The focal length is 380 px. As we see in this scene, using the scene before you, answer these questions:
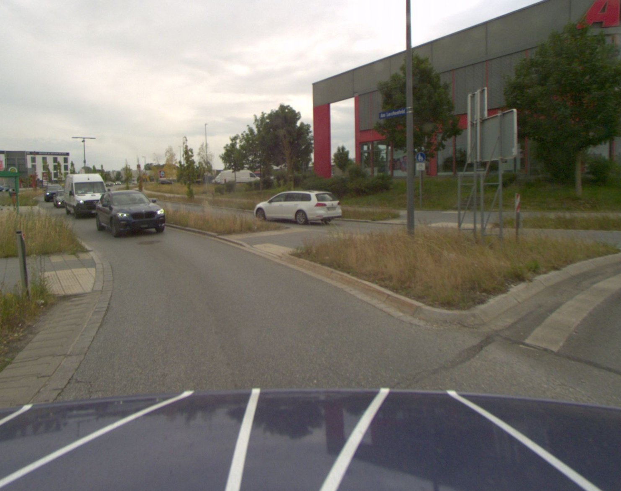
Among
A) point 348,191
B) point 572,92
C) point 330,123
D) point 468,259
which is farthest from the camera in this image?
point 330,123

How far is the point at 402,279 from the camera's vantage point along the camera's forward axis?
20.8 ft

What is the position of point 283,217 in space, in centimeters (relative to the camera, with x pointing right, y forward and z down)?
(-129, 1679, -127)

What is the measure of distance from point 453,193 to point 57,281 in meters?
22.6

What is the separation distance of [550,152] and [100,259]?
23317mm

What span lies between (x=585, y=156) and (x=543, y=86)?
550 cm

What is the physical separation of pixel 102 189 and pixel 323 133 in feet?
81.7

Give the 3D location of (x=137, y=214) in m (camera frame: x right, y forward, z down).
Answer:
(-6.25, 12.87, -1.08)

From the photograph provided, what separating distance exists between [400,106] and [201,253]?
17819 millimetres

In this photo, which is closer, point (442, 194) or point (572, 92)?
point (572, 92)

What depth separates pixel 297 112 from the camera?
108 ft

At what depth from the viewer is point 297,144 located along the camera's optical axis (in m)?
34.0

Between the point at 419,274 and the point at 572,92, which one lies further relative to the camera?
the point at 572,92

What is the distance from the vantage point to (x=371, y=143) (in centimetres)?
3551

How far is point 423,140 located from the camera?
80.4 ft

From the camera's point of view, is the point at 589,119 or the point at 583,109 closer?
the point at 589,119

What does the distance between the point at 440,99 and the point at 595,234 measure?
11721 mm

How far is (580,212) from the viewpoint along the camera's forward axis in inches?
733

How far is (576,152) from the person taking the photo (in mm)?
18721

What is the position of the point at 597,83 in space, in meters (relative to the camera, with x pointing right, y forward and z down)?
(11.78, 17.10, -6.87)

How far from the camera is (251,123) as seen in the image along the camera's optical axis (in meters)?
37.1

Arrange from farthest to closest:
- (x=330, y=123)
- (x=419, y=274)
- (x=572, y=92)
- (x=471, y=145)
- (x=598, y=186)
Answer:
(x=330, y=123), (x=598, y=186), (x=572, y=92), (x=471, y=145), (x=419, y=274)

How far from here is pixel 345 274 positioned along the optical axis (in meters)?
6.99
